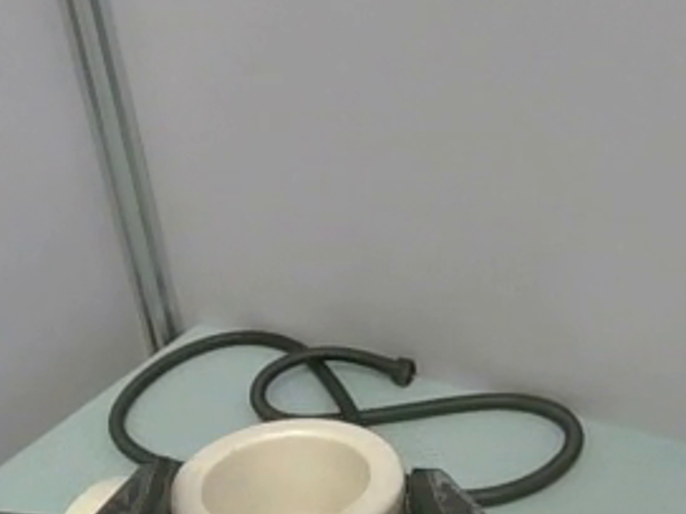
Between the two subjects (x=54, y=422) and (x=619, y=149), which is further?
(x=54, y=422)

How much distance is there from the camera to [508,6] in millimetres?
671

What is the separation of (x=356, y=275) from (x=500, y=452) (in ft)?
0.657

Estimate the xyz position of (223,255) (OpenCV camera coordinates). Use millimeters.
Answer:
(-113, 0, 929)

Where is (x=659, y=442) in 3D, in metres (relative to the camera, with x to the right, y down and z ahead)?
(0.234, 0.138, 0.728)

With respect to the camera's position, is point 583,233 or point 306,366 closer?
point 583,233

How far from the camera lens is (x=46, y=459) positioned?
2.626 feet

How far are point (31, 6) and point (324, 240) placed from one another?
1.032 feet

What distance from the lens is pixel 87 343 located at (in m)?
0.936

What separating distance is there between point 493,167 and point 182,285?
14.85 inches

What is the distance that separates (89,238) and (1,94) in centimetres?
15.9

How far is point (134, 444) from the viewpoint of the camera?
31.20 inches

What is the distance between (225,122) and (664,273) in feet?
1.256

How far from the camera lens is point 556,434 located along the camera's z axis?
2.465 ft

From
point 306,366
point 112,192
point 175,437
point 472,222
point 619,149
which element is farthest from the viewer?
point 112,192

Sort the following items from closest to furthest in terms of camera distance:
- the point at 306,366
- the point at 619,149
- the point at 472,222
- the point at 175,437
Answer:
the point at 619,149
the point at 472,222
the point at 175,437
the point at 306,366

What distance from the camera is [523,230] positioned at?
0.734 m

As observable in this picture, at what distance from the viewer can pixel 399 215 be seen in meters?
0.793

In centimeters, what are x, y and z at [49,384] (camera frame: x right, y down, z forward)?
(-27.4, 11.9, 90.1)

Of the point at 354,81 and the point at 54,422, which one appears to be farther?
the point at 54,422

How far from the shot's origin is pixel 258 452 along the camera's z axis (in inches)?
5.74

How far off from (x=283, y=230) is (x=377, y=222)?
0.325 feet

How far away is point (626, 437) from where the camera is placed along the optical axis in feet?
2.424
